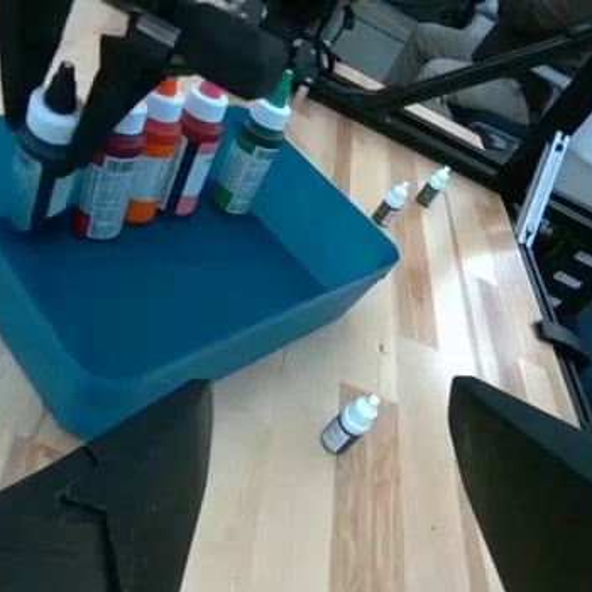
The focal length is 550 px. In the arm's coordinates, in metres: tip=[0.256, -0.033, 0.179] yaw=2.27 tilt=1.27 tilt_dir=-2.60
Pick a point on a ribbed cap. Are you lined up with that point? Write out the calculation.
Ribbed cap: pixel (53, 115)
Where the gripper would land, going straight down: below the image
Error right in the image ≈ -0.107 m
Error up in the image ≈ 0.200 m
Image right, in the arm's axes = (cos(yaw), sin(yaw)) = (cos(2.27), sin(2.27)) = (-0.644, 0.765)
Image up, in the arm's axes = (-sin(yaw), cos(yaw)) = (-0.765, -0.644)
Move = error right · image right + error up · image up = -0.107 · (-0.644, 0.765) + 0.200 · (-0.765, -0.644) = (-0.084, -0.211) m
Goal = tip + move = (0.256, -0.033) + (-0.084, -0.211) = (0.172, -0.244) m
Length of the move = √((-0.084)² + (-0.211)²) = 0.227 m
Lined up (within 0.02 m)? 0.227 ≥ 0.02, so no
